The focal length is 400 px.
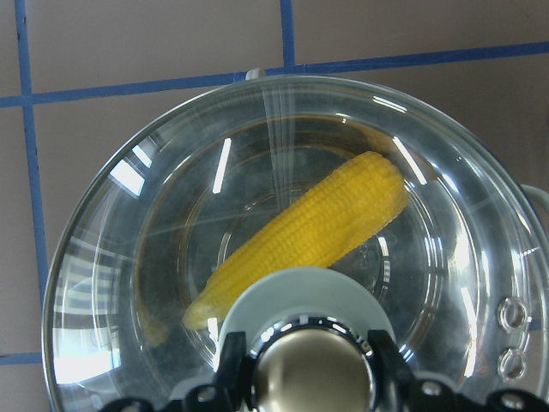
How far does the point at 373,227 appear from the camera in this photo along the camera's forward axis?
26.2 centimetres

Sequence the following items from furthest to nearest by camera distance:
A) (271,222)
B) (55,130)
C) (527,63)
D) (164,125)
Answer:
(55,130)
(527,63)
(271,222)
(164,125)

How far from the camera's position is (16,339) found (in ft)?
1.19

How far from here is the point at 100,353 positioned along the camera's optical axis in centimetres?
21.6

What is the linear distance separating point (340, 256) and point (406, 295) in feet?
0.20

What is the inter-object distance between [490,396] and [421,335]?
6.89 inches

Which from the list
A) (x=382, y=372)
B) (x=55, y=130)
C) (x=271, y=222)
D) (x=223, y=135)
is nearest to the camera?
(x=382, y=372)

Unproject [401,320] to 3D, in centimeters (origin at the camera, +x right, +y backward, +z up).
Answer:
(8.8, -28.8, -8.5)

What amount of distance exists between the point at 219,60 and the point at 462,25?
0.21m

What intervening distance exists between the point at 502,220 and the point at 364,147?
0.09 metres

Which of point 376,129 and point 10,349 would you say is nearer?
point 376,129

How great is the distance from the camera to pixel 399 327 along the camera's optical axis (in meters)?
0.29

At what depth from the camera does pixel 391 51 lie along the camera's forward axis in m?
0.34

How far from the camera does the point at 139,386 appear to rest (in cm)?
22.9

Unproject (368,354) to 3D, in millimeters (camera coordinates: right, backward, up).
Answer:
(30, -135, -51)

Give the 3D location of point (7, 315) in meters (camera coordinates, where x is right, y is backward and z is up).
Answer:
(-0.252, -0.364, -0.104)

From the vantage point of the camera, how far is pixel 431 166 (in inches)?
9.07

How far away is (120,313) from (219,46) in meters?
0.24

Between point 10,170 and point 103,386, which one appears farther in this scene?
point 10,170

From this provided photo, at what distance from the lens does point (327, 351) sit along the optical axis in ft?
0.44

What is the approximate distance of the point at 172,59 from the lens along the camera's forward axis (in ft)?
1.16

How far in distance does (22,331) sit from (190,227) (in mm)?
227

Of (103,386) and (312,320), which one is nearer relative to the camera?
(312,320)
